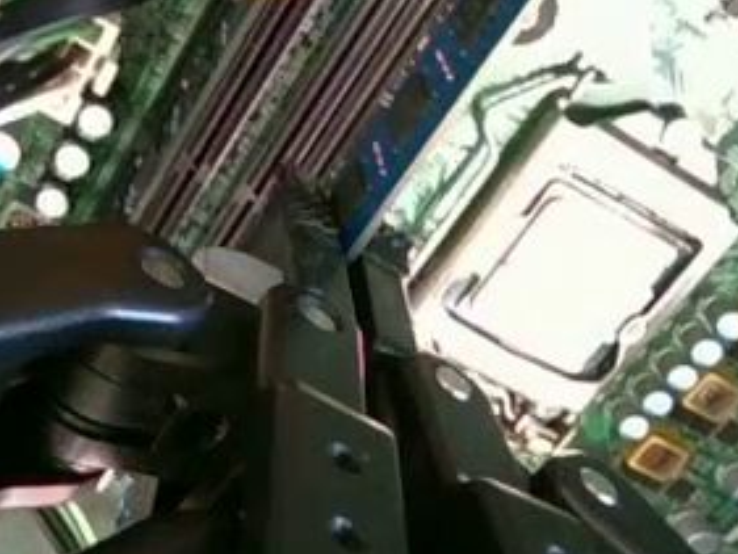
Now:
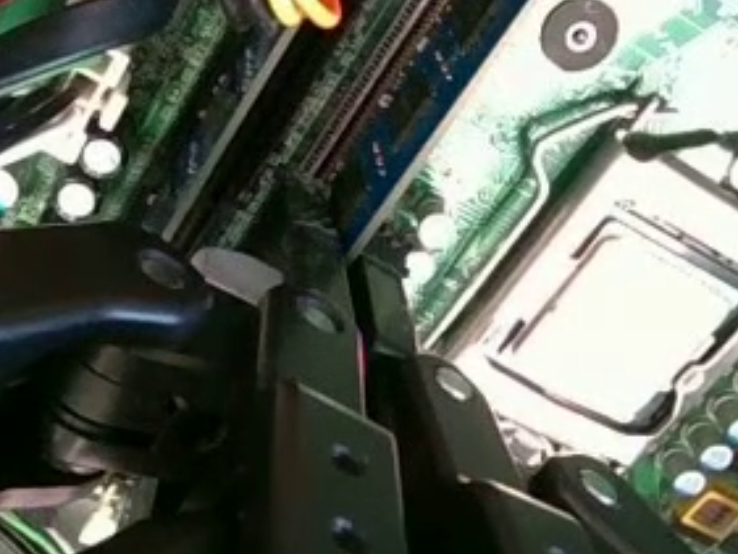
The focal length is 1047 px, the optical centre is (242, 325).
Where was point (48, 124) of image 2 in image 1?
[47, 86]
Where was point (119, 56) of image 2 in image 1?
[109, 26]
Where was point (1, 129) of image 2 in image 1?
[6, 89]
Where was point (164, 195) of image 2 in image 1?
[150, 157]
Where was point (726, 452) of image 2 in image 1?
[666, 399]
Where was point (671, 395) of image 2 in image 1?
[615, 346]
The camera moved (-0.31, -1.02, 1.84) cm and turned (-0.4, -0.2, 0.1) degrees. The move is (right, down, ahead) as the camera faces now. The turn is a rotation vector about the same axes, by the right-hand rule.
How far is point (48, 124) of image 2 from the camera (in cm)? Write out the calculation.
In image 1: (47, 86)
Lens distortion: small
Corrected for the turn = (47, 86) rotated by (0.4, 0.2, -0.1) degrees = (50, 79)
Parallax in y = 79 - 124 = -45 px
Pixels from centre = 79 - 325 = -246 px
Depth = (focal length * move down - pixels from centre * move ahead) / parallax = (1047 * (-1.02) - (-246) * 1.84) / (-45) = (-1067.94 - (-452.64)) / (-45) = -615.3 / (-45) = 13.7 cm
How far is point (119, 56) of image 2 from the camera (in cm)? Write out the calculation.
In image 1: (109, 26)
Lens distortion: small
Corrected for the turn = (109, 26) rotated by (0.4, 0.2, -0.1) degrees = (112, 18)
Parallax in y = 18 - 56 = -38 px
Pixels from centre = 18 - 325 = -307 px
Depth = (focal length * move down - pixels from centre * move ahead) / parallax = (1047 * (-1.02) - (-307) * 1.84) / (-38) = (-1067.94 - (-564.88)) / (-38) = -503.06 / (-38) = 13.2 cm
